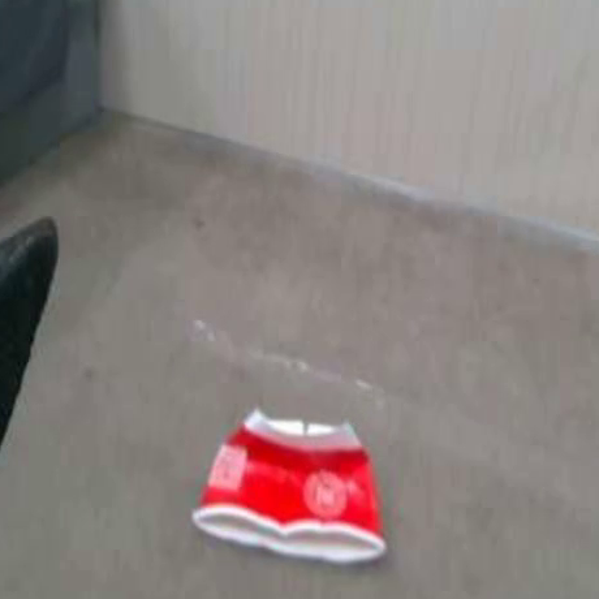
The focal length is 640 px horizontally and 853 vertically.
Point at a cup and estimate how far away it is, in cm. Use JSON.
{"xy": [293, 487], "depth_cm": 58.5}
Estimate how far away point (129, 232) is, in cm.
93.2
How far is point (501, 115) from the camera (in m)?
1.009
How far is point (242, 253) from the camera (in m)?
0.916
